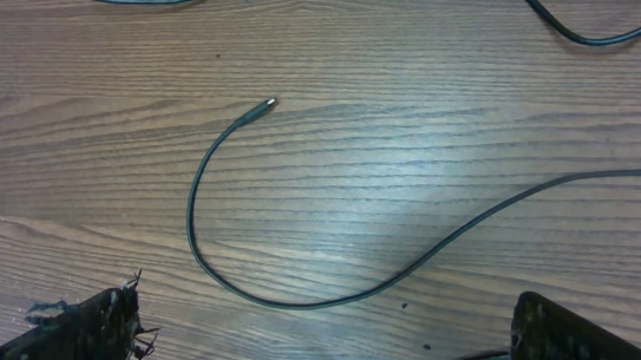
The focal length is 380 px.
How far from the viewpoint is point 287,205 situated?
1.024ft

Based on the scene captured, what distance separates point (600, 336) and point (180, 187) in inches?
12.54

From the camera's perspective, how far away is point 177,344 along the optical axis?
32.6 cm

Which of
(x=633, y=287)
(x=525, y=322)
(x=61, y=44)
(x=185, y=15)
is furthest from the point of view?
(x=61, y=44)

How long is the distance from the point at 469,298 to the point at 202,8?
329 millimetres

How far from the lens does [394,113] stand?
0.977ft

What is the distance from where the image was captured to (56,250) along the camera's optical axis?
0.360 m

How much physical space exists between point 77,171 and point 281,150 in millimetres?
201

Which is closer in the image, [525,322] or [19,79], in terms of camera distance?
[525,322]

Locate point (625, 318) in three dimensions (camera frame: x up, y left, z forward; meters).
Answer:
(-0.093, -0.204, 0.253)

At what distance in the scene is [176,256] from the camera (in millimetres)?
332

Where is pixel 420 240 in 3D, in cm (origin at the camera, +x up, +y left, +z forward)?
(-4.5, -7.5, 28.6)

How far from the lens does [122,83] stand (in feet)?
1.172

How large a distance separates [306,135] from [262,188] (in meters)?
0.057

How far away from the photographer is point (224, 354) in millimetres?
315

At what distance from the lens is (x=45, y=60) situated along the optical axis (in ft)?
1.247

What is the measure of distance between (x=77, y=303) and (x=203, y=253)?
0.133m

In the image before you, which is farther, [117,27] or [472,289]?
[117,27]

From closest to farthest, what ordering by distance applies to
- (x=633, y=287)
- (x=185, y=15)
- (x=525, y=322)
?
(x=525, y=322), (x=633, y=287), (x=185, y=15)

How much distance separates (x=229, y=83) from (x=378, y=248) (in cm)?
18.8

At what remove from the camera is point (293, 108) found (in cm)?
31.7

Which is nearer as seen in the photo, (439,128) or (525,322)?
(525,322)

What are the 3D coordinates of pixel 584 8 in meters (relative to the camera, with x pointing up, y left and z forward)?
(0.126, -0.195, 0.271)
